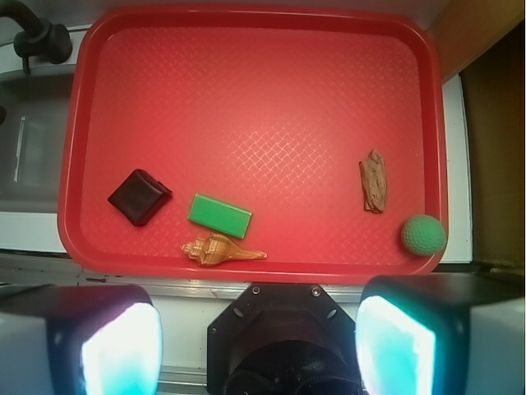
Q1. The chip near <374, 182> — depth in inches?
A1. 11.5

Q2. What's the ball near <423, 234>'s width in inches?
A2. 1.7

Q3. How far off is the ball near <423, 234> from whoever took this picture in inches?
A3. 10.4

